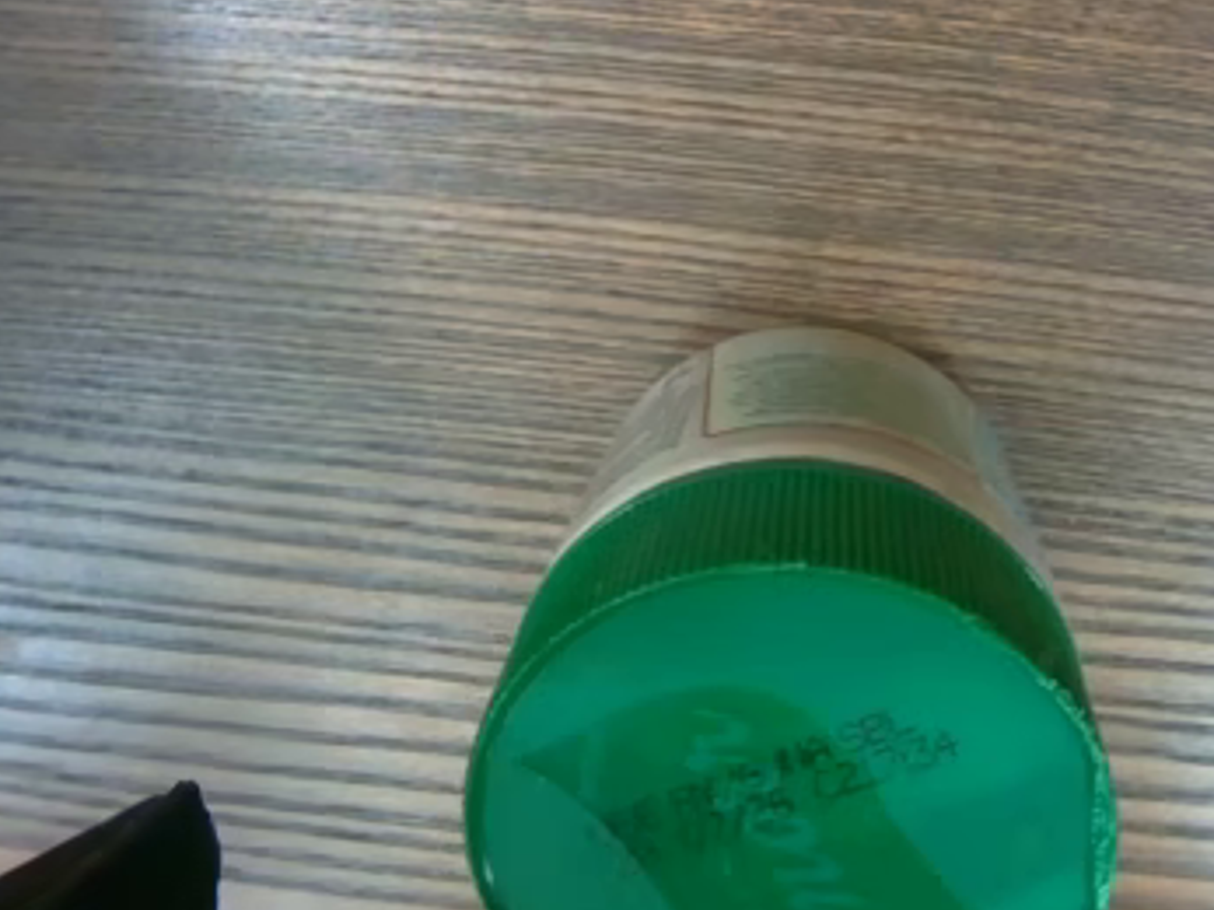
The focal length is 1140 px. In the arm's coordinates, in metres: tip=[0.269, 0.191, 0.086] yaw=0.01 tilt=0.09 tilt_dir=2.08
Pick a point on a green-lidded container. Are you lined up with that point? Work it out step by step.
Green-lidded container: at (792, 806)
Spot straight below the gripper: (767, 757)
Offset right in the picture: about 0.003 m
Offset up in the picture: about -0.005 m
Picture right, in the arm's axes = (cos(yaw), sin(yaw)) = (cos(0.01), sin(0.01)) = (1.000, 0.010)
Picture up, in the arm's axes = (-sin(yaw), cos(yaw)) = (-0.010, 1.000)
Move = offset right * picture right + offset up * picture up = 0.003 * (1.000, 0.010) + (-0.005) * (-0.010, 1.000) = (0.003, -0.005) m
Goal = tip + move = (0.269, 0.191) + (0.003, -0.005) = (0.272, 0.186) m
Length of the move = sqrt(0.003^2 + (-0.005)^2) = 0.006 m
Lined up (within 0.02 m)? 0.006 < 0.02, so yes
